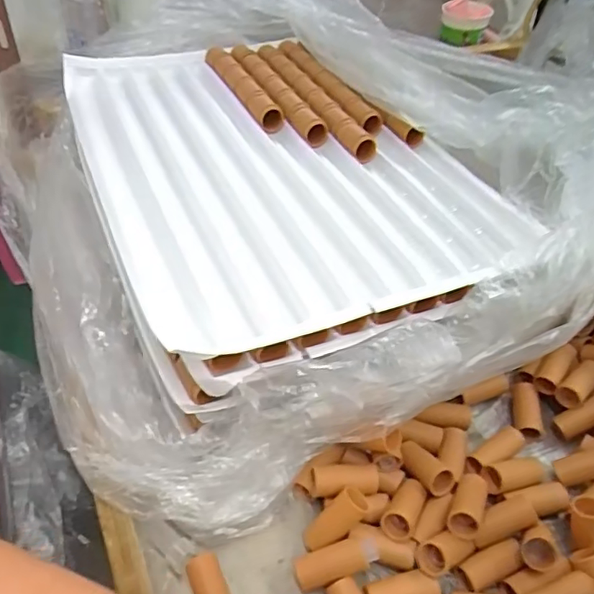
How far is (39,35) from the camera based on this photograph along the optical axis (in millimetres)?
668

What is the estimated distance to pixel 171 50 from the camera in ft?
2.123

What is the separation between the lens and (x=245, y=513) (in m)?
0.384

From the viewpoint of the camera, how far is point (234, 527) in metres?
0.382

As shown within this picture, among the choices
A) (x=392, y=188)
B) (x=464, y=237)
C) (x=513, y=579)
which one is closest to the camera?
(x=513, y=579)

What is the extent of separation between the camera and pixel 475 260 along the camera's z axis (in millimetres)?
430

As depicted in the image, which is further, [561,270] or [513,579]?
[561,270]

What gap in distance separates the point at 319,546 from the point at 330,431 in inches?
2.96

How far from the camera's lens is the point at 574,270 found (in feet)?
1.370

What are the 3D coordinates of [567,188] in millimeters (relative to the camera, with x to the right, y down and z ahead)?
(202, -81, 420)

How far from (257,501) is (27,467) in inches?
14.71

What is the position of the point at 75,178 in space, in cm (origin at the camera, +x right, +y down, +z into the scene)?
(-23.1, -12.3, 58.5)

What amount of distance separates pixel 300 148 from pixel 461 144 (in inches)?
5.93

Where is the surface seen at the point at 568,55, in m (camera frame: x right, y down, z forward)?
(0.352, -0.313, 0.728)

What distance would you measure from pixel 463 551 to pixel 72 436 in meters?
0.272

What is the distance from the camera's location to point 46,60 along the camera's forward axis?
634 mm

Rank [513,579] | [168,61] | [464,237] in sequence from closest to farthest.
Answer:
[513,579]
[464,237]
[168,61]

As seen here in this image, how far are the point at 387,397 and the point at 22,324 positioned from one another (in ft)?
4.510

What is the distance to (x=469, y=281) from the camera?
401 mm

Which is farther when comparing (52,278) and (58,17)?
(58,17)

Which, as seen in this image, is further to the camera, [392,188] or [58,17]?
[58,17]

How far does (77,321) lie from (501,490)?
0.343 metres

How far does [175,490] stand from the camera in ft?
1.182
